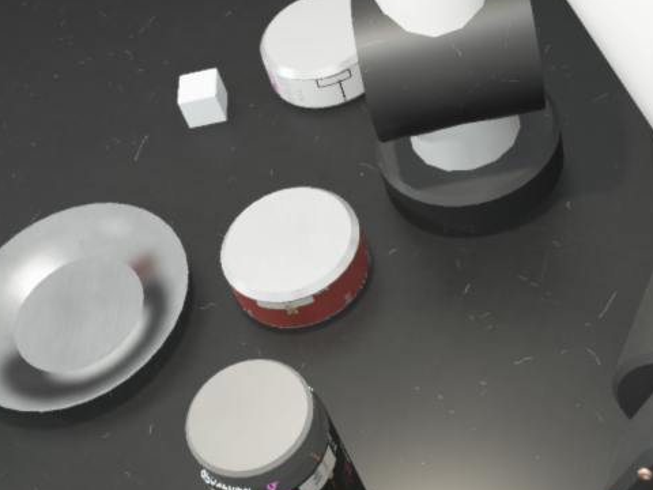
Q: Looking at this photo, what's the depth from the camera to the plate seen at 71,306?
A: 27.5 in or so.
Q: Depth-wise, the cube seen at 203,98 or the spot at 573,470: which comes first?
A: The spot at 573,470, by the look of it.
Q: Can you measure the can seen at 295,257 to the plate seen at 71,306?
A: Just about 6.3 in.
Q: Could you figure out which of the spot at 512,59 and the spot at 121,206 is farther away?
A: The spot at 121,206 is further.
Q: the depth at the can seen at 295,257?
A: That's 25.1 in.
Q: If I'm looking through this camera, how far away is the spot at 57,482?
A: Around 24.6 in.
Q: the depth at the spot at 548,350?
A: Around 23.7 in.
